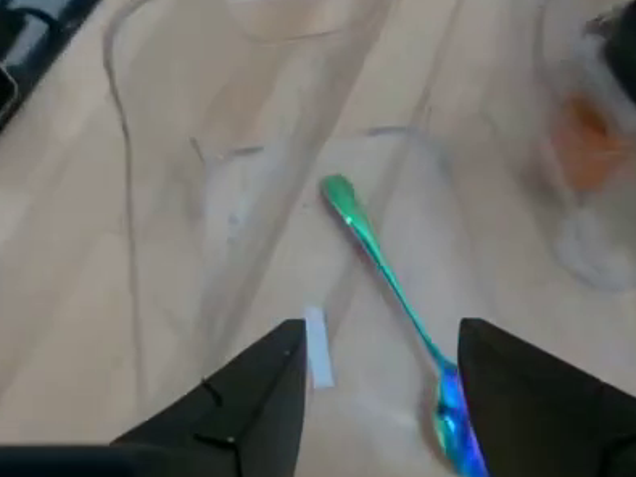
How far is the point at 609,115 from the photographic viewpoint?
0.711ft

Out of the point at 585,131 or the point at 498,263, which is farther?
the point at 498,263

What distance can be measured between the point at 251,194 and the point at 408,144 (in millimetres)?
94

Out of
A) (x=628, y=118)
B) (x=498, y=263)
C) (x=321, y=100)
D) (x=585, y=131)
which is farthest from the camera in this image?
(x=321, y=100)

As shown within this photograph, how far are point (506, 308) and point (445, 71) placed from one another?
0.501 feet

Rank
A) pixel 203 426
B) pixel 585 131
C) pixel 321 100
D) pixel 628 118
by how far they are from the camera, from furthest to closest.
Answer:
pixel 321 100
pixel 585 131
pixel 628 118
pixel 203 426

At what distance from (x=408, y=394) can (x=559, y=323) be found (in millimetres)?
86

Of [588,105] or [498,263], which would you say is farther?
[498,263]

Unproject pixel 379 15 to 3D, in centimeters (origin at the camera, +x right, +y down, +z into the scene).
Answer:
(4.0, -14.5, 34.1)

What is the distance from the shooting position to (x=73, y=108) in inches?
12.35

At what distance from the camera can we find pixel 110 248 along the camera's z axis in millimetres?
277

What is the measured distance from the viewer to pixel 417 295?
265 millimetres

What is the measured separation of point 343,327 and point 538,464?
0.188 metres

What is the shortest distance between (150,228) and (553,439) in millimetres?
248

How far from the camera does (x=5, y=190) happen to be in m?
0.292

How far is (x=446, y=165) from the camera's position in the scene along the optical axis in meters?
0.296

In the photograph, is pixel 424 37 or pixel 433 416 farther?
pixel 424 37

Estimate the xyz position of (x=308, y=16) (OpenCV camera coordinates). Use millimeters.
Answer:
(-6, -144, 341)

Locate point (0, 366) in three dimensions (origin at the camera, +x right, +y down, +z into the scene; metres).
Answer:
(-0.154, 0.062, 0.253)

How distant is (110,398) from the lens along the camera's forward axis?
0.807 feet

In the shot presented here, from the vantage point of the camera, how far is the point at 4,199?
29.0 cm

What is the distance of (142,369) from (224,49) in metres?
0.200

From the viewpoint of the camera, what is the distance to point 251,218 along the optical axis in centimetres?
28.3
